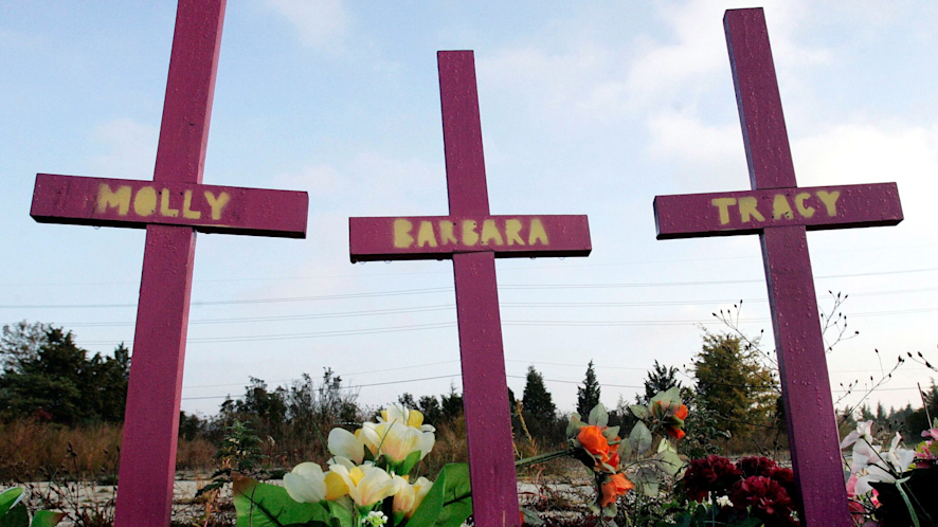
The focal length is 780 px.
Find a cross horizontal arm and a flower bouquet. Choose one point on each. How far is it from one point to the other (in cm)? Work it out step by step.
Cross horizontal arm: pixel (168, 206), depth: about 110.3 cm
Flower bouquet: pixel (353, 526), depth: about 93.5 cm
Offset across the image: about 50.3 cm
Depth offset = 110.3 - 93.5 = 16.8 cm
Total distance = sqrt(offset across the image^2 + depth offset^2) = sqrt(50.3^2 + 16.8^2) = 53.0 cm
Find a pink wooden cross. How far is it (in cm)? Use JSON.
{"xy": [166, 290], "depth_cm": 107.4}
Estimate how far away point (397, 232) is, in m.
1.137
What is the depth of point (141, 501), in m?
1.011
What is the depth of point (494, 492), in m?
1.060
